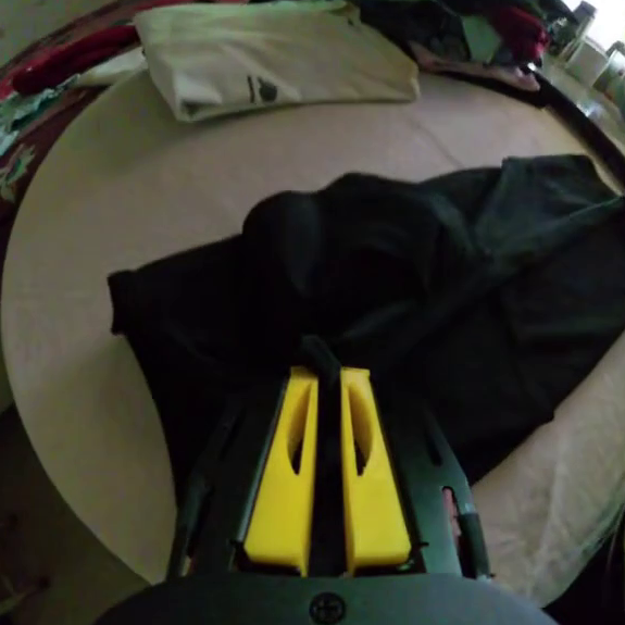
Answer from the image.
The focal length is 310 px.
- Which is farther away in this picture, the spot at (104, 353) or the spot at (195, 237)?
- The spot at (195, 237)
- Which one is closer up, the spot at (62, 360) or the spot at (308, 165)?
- The spot at (62, 360)
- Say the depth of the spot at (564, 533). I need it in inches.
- 7.1 inches
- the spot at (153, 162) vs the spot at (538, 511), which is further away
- The spot at (153, 162)
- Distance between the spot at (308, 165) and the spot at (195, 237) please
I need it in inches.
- 5.8 inches
